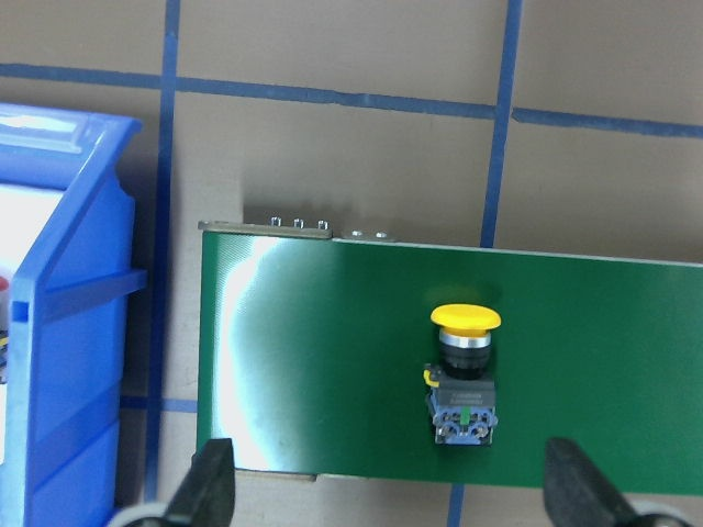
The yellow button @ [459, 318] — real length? It's about 1.5 in long.
